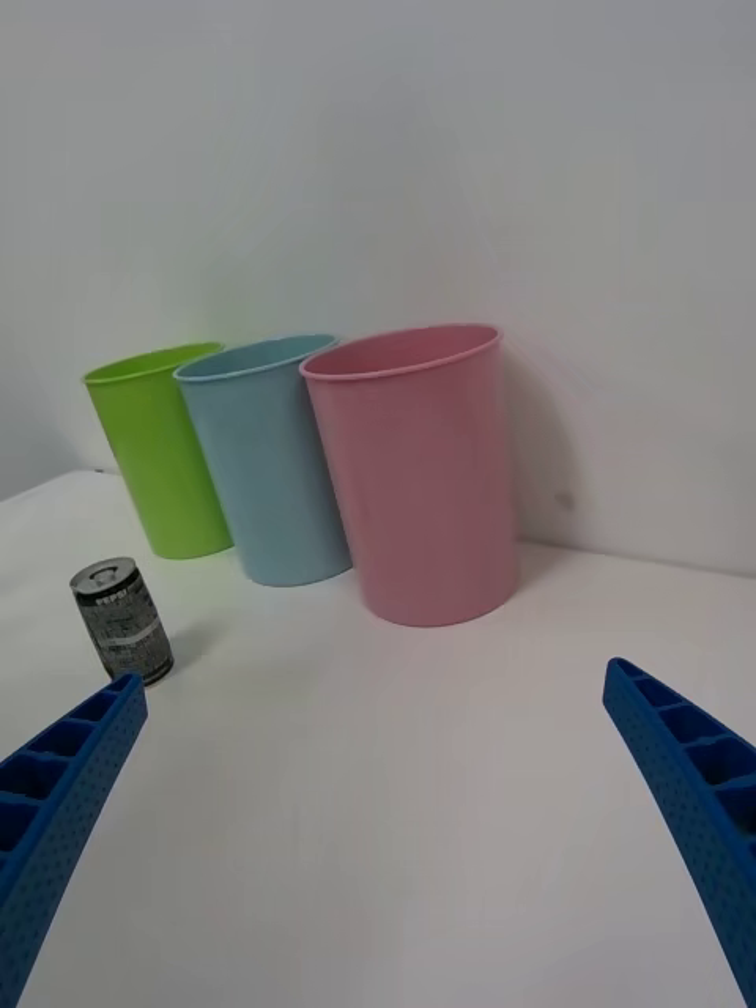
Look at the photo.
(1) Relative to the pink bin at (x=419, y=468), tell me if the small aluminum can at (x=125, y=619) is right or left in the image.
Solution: Left.
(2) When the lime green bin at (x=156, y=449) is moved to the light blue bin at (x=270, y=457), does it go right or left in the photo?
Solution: Right.
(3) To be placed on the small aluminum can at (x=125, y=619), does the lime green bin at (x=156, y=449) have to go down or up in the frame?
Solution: Down.
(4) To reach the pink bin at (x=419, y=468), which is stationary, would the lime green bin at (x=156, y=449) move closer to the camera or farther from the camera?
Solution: Closer.
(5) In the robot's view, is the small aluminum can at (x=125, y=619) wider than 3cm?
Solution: Yes.
